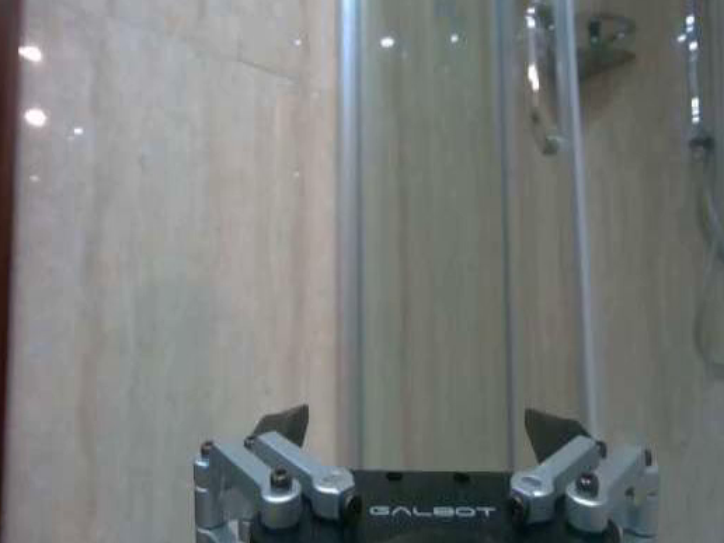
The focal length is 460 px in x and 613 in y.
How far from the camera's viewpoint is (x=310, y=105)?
874 millimetres

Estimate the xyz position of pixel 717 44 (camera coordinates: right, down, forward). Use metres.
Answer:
(0.877, -0.420, 1.049)

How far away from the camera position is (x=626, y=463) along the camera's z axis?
13.1cm

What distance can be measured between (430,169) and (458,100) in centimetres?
9.2

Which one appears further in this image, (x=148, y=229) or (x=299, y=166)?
(x=299, y=166)

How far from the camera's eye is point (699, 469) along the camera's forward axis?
3.422 ft

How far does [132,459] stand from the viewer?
0.680 metres

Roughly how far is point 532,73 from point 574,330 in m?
0.253

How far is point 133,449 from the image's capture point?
26.84 inches

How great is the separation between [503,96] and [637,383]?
0.872 meters

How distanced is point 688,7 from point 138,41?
4.116 feet

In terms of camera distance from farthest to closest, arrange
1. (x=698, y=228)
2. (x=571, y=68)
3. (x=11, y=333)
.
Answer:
(x=698, y=228)
(x=11, y=333)
(x=571, y=68)

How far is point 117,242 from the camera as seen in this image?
27.05 inches

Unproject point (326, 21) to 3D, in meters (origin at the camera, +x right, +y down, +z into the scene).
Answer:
(-0.068, -0.371, 0.905)

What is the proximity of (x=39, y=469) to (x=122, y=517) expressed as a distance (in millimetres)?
114

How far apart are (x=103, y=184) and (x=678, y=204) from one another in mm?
1267

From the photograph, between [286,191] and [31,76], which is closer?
[31,76]

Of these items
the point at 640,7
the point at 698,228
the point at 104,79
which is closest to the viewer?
the point at 104,79

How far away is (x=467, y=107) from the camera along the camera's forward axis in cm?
67.5

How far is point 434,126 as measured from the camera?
0.731 m

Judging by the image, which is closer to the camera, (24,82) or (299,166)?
(24,82)

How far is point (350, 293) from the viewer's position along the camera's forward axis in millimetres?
854

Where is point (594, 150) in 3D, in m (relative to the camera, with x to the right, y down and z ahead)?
(0.655, -0.256, 1.232)
